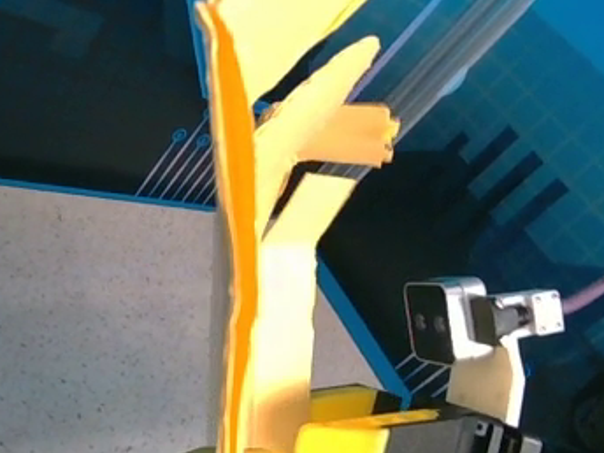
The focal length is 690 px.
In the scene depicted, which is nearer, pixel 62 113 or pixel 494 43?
pixel 62 113

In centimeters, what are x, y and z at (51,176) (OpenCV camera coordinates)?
(-26.2, -5.2, 69.2)

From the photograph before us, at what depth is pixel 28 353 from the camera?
0.519m

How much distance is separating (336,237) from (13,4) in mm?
570

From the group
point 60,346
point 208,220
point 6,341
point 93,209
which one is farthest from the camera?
point 208,220

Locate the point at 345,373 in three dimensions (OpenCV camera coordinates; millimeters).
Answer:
(49, 172, 808)

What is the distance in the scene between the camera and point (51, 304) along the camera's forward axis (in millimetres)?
570

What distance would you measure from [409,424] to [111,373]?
342 millimetres

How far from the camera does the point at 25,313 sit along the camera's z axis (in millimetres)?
543

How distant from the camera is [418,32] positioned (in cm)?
84.1

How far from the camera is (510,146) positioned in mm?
845

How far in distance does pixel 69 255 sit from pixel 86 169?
12.5cm

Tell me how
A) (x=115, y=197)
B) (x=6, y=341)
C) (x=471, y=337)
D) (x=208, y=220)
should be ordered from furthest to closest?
1. (x=208, y=220)
2. (x=115, y=197)
3. (x=6, y=341)
4. (x=471, y=337)

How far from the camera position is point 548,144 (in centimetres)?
81.9

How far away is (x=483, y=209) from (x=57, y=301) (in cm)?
52.2

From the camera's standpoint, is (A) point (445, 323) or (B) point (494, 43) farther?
(B) point (494, 43)

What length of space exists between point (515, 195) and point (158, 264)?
16.77 inches

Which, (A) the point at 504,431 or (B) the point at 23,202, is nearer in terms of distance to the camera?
(A) the point at 504,431

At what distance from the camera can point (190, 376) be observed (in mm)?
626

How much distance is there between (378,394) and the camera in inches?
14.37

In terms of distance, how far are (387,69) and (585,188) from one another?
0.876ft

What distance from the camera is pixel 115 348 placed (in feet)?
1.923

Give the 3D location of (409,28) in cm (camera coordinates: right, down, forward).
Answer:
(12.5, -23.2, 82.5)
